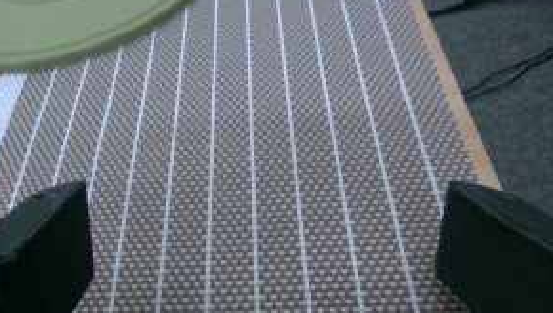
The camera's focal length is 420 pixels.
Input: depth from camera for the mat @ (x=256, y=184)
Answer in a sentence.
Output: It's about 12 cm away.
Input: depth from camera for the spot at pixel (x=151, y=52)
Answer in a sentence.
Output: It's about 16 cm away.
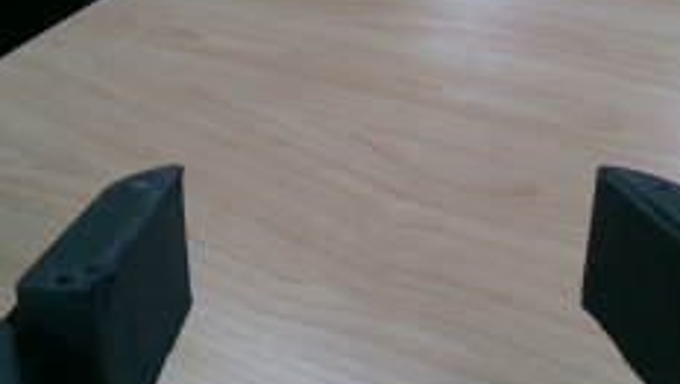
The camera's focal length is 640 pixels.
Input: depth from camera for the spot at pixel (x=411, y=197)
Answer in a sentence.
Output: It's about 30 cm away.
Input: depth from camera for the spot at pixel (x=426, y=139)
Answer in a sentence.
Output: It's about 33 cm away.
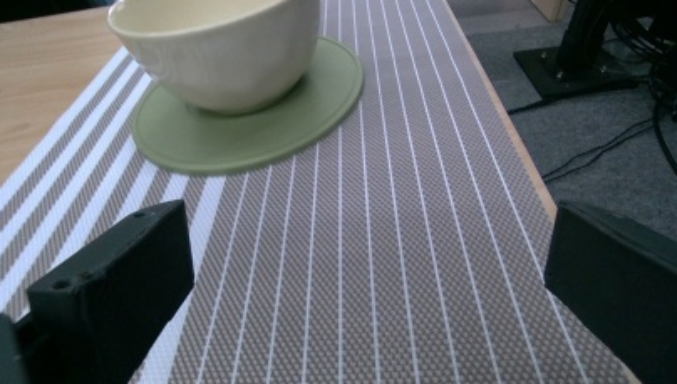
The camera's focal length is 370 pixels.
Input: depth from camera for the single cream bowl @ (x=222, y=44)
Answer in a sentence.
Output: It's about 17 cm away.
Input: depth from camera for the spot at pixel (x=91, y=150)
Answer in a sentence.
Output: It's about 24 cm away.
